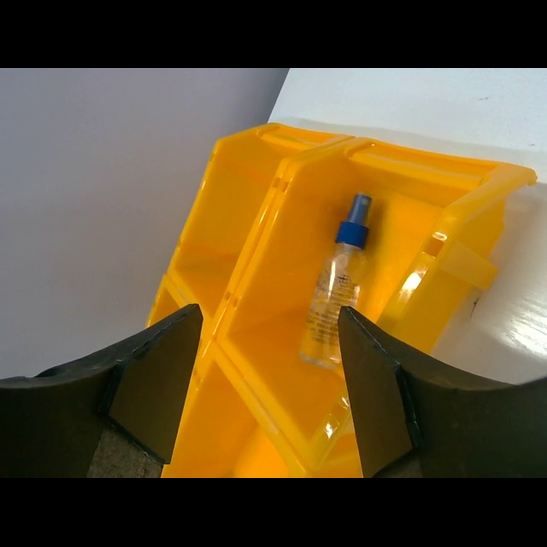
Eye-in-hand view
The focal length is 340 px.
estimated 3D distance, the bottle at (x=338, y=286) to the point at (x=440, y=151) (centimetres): 12
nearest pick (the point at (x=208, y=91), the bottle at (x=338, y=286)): bottle at (x=338, y=286)
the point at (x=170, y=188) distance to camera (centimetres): 41
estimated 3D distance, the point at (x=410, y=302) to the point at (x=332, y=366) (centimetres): 11
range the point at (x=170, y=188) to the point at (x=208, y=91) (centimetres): 12
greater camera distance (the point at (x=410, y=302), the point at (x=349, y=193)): point at (x=349, y=193)
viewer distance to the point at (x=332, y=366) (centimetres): 23
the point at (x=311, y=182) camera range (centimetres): 22
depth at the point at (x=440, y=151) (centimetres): 23
